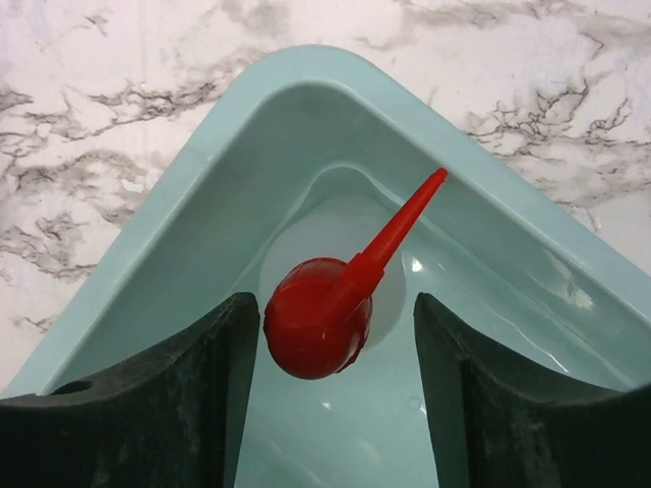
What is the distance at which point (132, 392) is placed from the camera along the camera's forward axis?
7.0 cm

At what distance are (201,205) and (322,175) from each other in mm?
96

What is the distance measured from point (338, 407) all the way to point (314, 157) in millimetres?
160

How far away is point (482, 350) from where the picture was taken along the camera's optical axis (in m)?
0.091

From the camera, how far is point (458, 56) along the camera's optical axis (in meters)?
0.265

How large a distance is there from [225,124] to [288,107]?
0.86 inches

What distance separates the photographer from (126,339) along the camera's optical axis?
0.168m

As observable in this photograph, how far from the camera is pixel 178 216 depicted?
5.43 inches

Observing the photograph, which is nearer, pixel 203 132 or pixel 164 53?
pixel 203 132

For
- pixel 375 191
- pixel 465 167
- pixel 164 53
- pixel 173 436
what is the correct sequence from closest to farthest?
pixel 173 436
pixel 465 167
pixel 375 191
pixel 164 53

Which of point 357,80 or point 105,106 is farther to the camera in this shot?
point 105,106

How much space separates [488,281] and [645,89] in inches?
5.92

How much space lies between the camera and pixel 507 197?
0.410ft

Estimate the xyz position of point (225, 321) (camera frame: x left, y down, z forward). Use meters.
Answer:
(0.025, 0.020, 0.114)

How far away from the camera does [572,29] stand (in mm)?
257

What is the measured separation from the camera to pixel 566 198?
259 millimetres

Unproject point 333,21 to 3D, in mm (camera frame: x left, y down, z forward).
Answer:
(-5, -138, 274)

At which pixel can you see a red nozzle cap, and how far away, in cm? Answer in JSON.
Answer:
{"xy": [318, 318], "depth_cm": 12.4}
